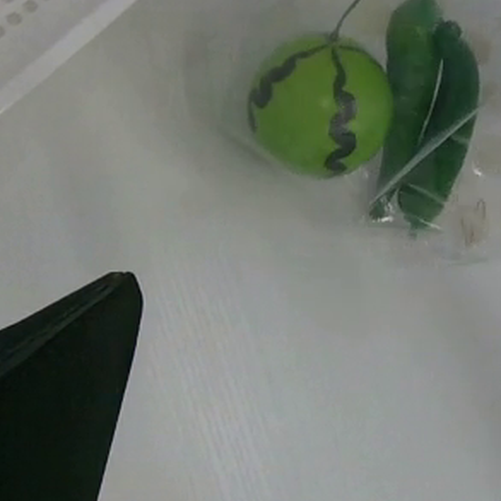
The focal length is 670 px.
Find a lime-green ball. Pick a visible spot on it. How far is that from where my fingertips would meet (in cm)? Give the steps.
Where the fingertips would meet: at (327, 289), depth: about 14.9 cm
Lime-green ball: at (320, 91), depth: about 33.6 cm
Ahead = object depth - fingertip depth = 33.6 - 14.9 = 18.7 cm
Right of the fingertips: about -0.2 cm
Down from the fingertips: about -7.5 cm
Straight-line distance = sqrt(ahead^2 + right^2 + down^2) = sqrt(18.7^2 + (-0.2)^2 + (-7.5)^2) = 20.1 cm
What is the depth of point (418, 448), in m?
0.454
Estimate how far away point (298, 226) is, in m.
0.433
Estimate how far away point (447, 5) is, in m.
0.316
